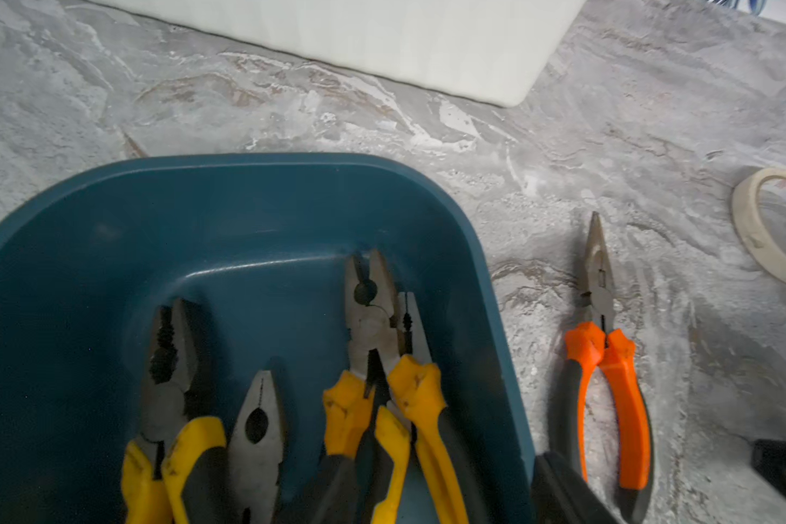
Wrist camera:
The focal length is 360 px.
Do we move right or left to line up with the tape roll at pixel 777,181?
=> Right
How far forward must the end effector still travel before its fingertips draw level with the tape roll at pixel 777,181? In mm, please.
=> 246 mm
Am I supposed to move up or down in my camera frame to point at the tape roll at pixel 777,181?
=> Up
